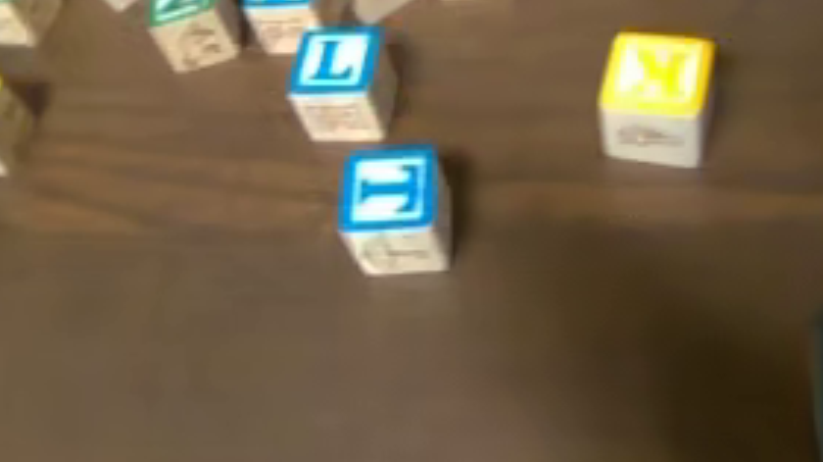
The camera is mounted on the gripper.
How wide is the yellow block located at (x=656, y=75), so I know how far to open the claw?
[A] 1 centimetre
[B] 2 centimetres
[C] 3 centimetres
[C]
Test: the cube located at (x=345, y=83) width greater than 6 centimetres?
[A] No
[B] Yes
[A]
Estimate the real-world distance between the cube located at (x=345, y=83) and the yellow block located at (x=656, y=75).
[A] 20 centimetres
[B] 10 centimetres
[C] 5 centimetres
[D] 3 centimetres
[B]
